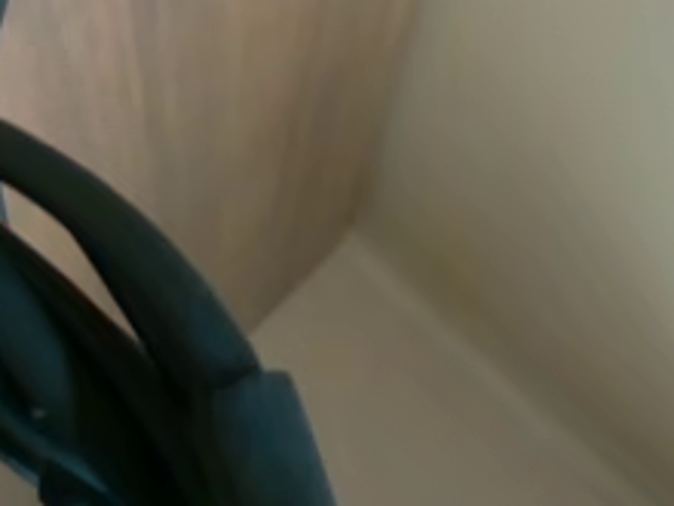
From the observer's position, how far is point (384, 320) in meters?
1.030

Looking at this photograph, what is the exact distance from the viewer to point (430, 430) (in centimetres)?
98.9

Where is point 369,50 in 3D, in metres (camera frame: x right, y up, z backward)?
(0.022, 0.135, -0.677)

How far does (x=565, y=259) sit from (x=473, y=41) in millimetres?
205

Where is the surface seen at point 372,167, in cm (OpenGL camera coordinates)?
(3.3, 7.7, -91.4)

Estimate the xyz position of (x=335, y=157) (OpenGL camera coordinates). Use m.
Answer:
(-0.001, 0.075, -0.798)

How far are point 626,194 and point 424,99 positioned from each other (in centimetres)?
18.2

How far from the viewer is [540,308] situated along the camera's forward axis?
2.886 ft

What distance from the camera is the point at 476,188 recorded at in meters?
0.814

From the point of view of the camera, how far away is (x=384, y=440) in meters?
0.983

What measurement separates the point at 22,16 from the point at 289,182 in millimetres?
396

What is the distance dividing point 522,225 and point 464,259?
128 mm

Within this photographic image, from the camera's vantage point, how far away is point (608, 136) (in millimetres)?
642

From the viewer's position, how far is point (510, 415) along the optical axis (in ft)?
3.274

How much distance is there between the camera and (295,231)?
85.7 cm

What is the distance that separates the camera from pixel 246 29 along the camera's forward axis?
50.1cm

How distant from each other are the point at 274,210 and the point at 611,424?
1.344 ft
